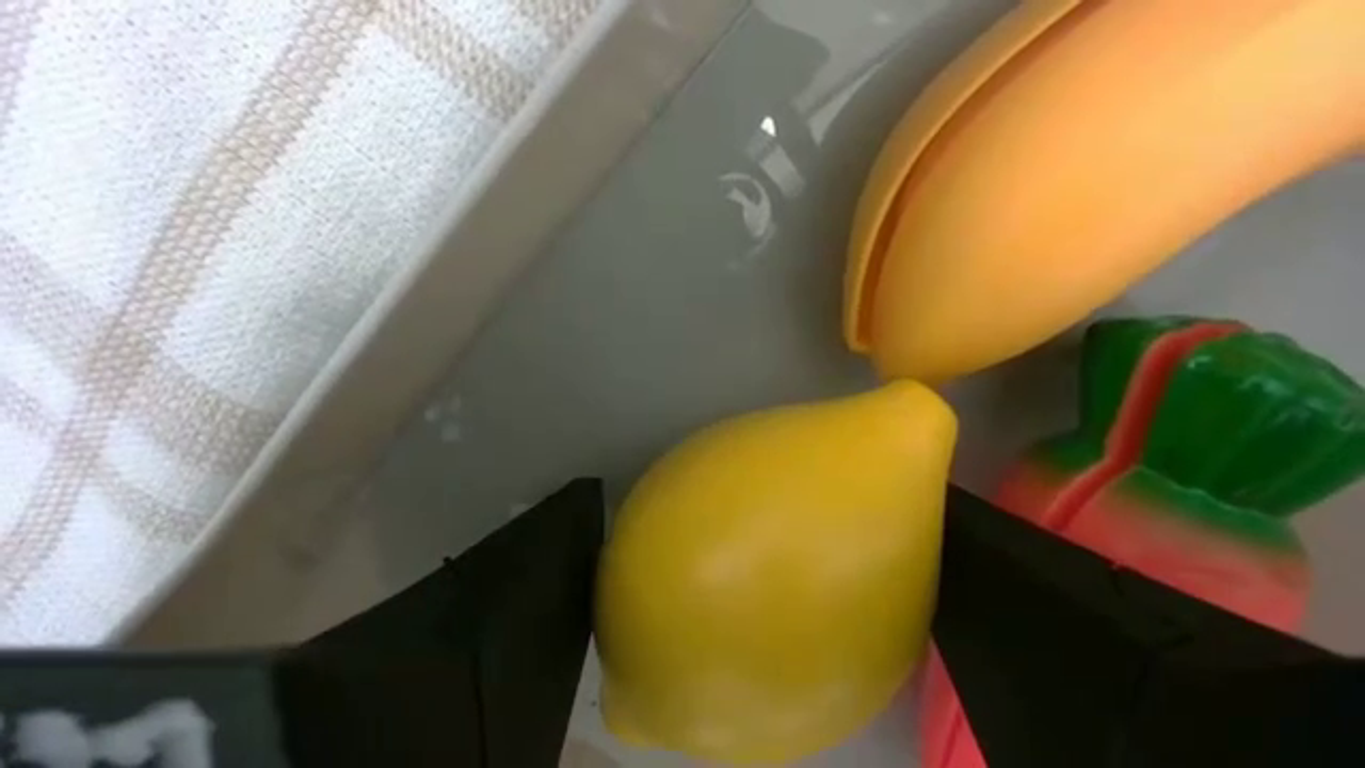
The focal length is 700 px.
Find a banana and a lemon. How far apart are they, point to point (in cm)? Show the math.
Banana: pixel (1088, 182), depth ≈ 7.0 cm
Lemon: pixel (773, 566), depth ≈ 7.1 cm
Offset across the image ≈ 5.0 cm
Depth offset = 7.1 - 7.0 = 0.1 cm
Distance = sqrt(offset across the image^2 + depth offset^2) = sqrt(5.0^2 + 0.1^2) = 5.0 cm
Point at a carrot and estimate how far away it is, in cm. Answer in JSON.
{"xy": [1163, 502], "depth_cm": 8.2}
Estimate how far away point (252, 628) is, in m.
0.107
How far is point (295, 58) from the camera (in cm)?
7.3
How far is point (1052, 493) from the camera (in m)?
0.086
